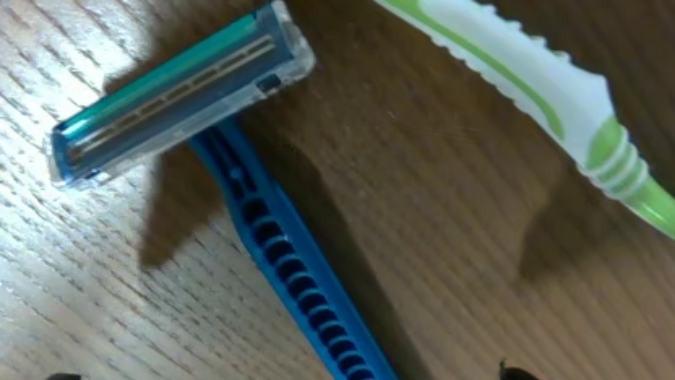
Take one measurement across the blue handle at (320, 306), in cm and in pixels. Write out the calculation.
Real span: about 1.1 cm
Edges: (297, 321), (344, 292)
Span in the image = sqrt((344 - 297)^2 + (321 - 292)^2) = 55 px
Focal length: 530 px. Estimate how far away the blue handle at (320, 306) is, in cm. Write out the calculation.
Distance = focal length * real span / span in the image = 530 * 1.1 / 55 = 10.6 cm
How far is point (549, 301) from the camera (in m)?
0.113
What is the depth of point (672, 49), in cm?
8.8
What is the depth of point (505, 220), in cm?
10.4
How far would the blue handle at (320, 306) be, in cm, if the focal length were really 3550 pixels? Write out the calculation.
Distance = focal length * real span / span in the image = 3550 * 1.1 / 55 = 71.0 cm
